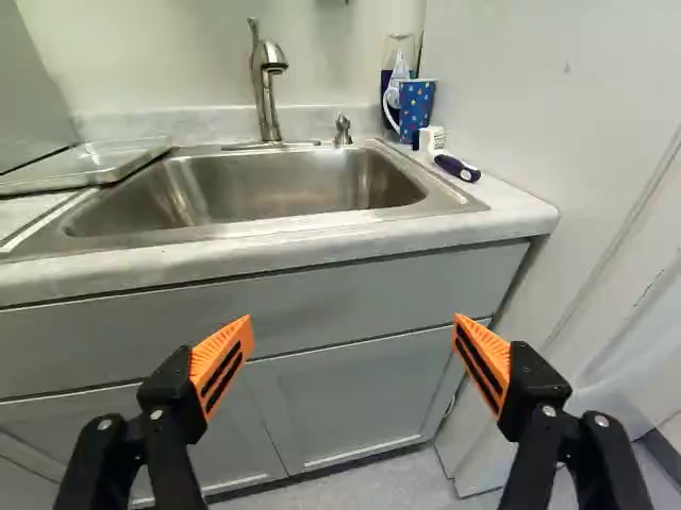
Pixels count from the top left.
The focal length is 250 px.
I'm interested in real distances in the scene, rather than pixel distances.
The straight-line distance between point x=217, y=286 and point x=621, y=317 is 48.3 cm.
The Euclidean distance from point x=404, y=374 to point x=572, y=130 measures 46.7 cm.
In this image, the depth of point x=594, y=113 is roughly 29.3 cm.
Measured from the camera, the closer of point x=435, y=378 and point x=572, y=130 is point x=572, y=130.
